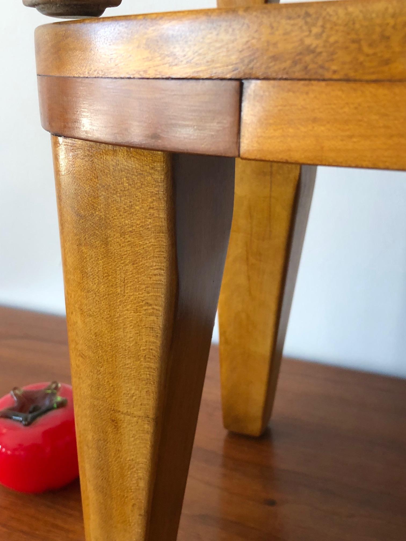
Prompt: Would you mind estimating how wide the stool leg foot located at [260, 287] is in cm?
Response: 5.4

Prompt: how far away is the stool leg foot located at [260, 287] from the camera in this shot
Answer in cm.
Response: 66.0

